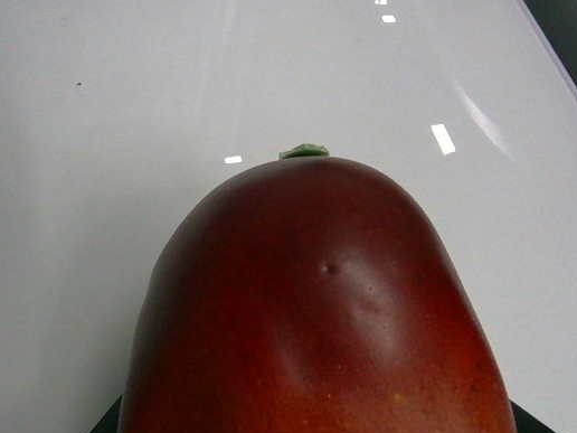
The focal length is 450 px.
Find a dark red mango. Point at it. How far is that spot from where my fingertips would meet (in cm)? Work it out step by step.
Where the fingertips would meet: at (299, 362), depth ~ 10.0 cm
Dark red mango: at (314, 376), depth ~ 6.0 cm
Forward = object depth - fingertip depth = 6.0 - 10.0 = -4.0 cm
Right of the fingertips ~ -0.1 cm
Down from the fingertips ~ -0.7 cm
Straight-line distance = sqrt(forward**2 + right**2 + down**2) = sqrt((-4.0)**2 + (-0.1)**2 + (-0.7)**2) = 4.1 cm
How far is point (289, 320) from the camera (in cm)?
6.3
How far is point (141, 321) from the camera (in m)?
0.077
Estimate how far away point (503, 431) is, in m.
0.060
